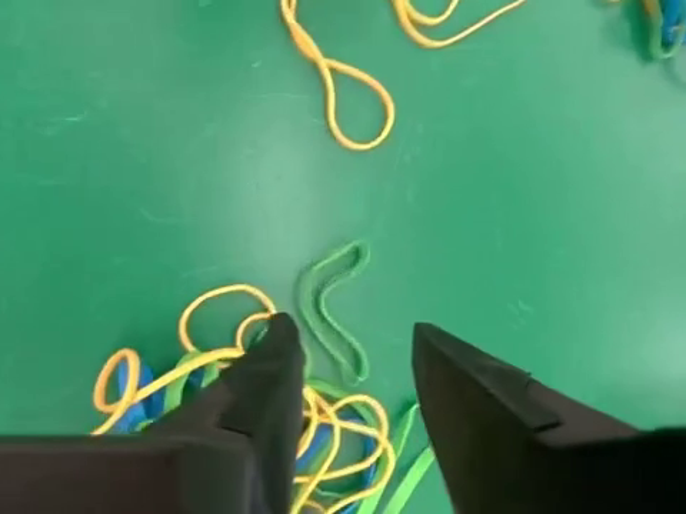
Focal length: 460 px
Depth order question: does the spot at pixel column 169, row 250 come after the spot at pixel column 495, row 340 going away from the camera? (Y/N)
N.

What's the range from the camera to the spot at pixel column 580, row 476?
~52 millimeters.

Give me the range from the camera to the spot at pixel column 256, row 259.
~203 millimeters.

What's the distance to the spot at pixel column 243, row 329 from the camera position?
~198 millimeters.

